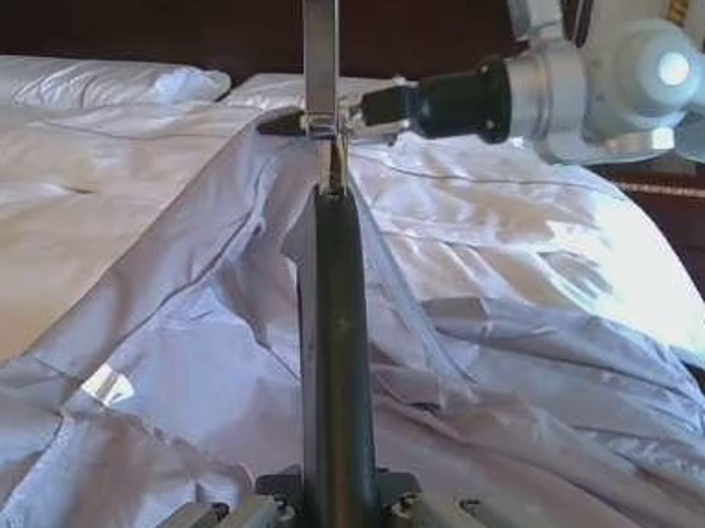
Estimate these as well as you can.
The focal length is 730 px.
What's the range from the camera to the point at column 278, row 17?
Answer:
About 202.8 cm.
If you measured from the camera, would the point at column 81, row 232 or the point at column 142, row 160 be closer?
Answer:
The point at column 81, row 232.
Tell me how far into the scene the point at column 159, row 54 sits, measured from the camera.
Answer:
About 213.4 cm.
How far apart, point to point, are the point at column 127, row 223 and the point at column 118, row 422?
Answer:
About 61.6 cm.
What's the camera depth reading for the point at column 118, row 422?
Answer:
About 44.1 cm.
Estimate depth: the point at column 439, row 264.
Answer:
About 95.2 cm.
